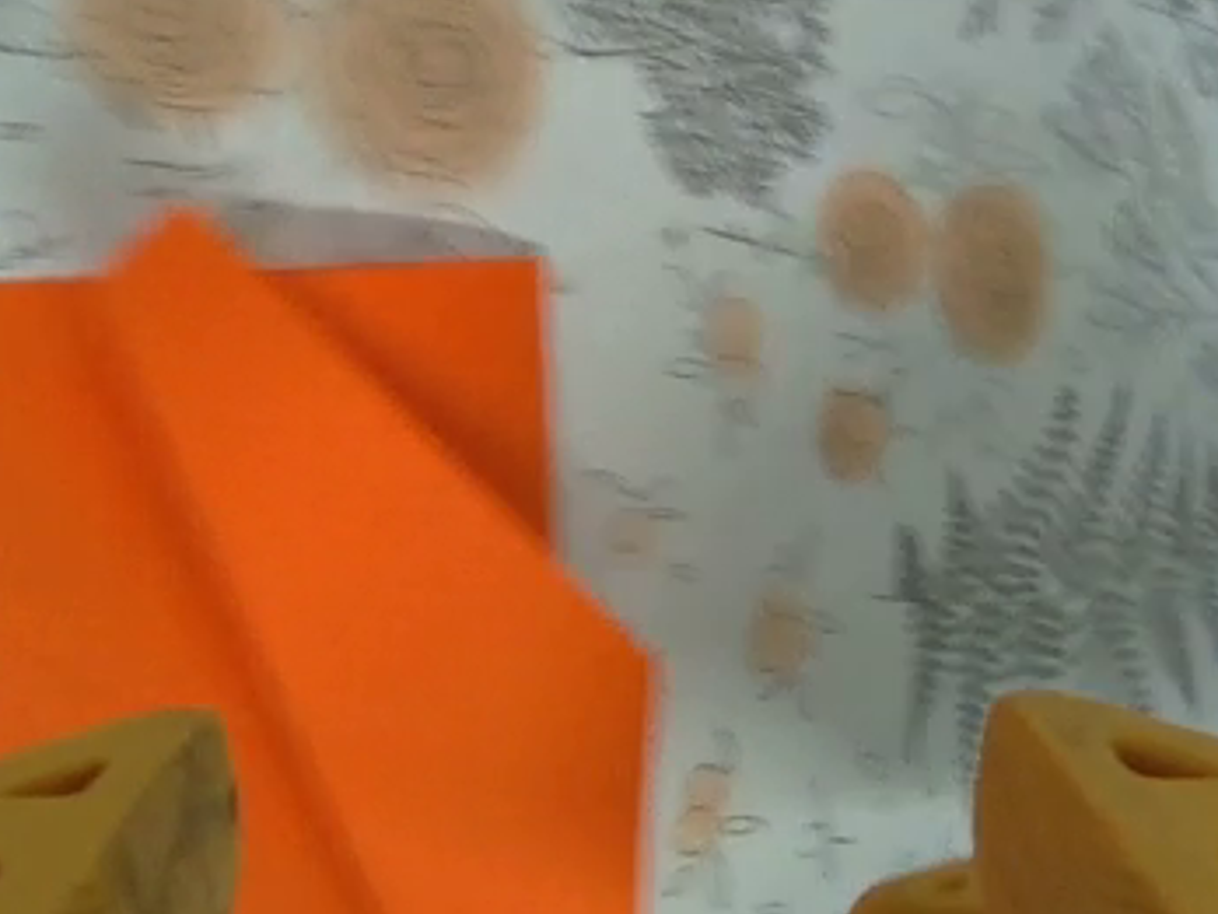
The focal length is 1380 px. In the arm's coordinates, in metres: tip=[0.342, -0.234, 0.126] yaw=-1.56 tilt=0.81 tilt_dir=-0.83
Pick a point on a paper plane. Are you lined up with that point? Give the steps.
Paper plane: pixel (278, 607)
Going straight down, the gripper lands at: (81, 563)
Error right in the image: about 0.022 m
Error up in the image: about -0.007 m
Image right, in the arm's axes = (cos(yaw), sin(yaw)) = (cos(-1.56), sin(-1.56)) = (0.011, -1.000)
Image up, in the arm's axes = (-sin(yaw), cos(yaw)) = (1.000, 0.011)
Move = error right * image right + error up * image up = 0.022 * (0.011, -1.000) + (-0.007) * (1.000, 0.011) = (-0.007, -0.022) m
Target = tip + move = (0.342, -0.234) + (-0.007, -0.022) = (0.335, -0.256) m
Length of the move = sqrt((-0.007)^2 + (-0.022)^2) = 0.023 m
Lined up (within 0.02 m)? 0.023 >= 0.02, so no
